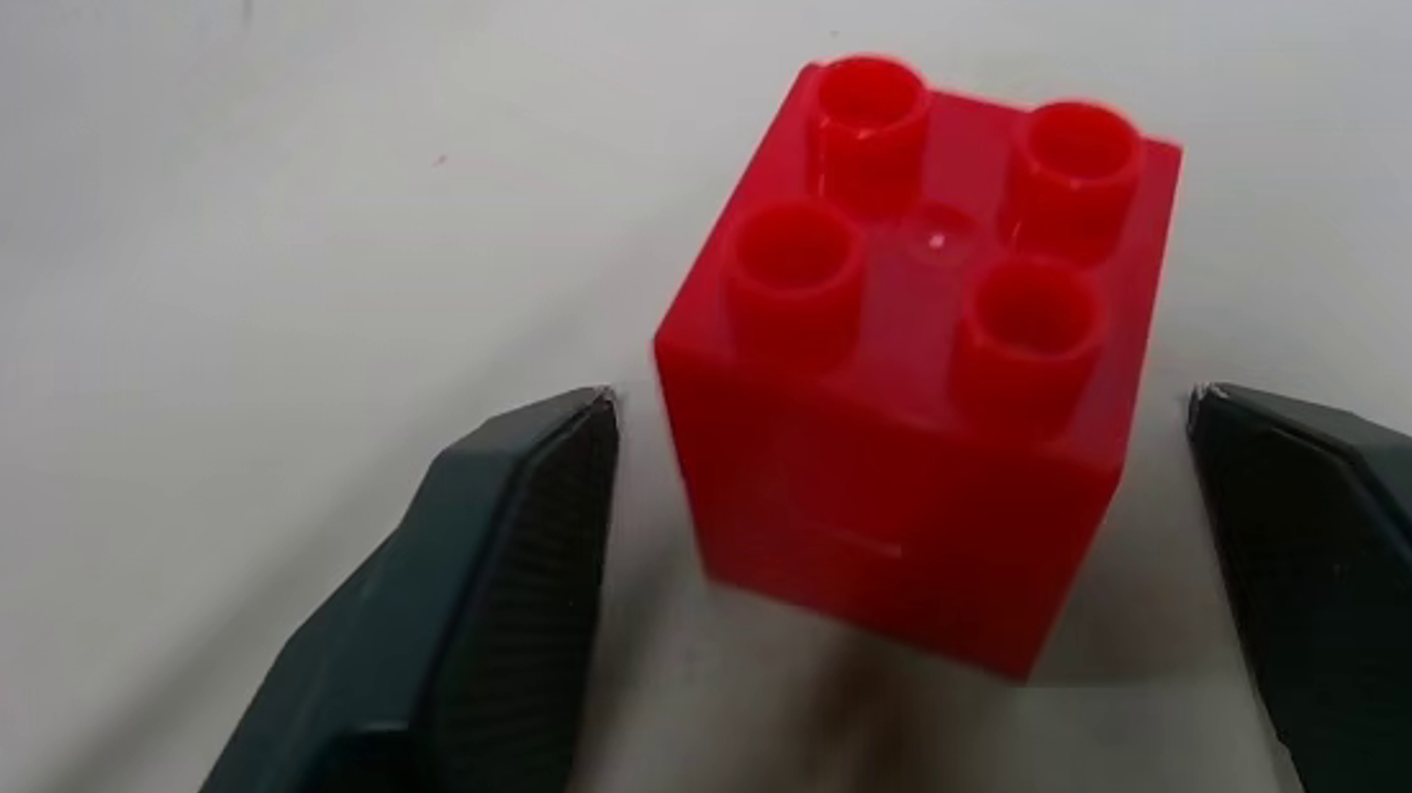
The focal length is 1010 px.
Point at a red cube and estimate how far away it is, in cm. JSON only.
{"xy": [902, 337], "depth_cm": 7.3}
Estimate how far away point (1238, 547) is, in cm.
9.6
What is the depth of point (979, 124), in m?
0.09
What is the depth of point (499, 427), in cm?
8.7
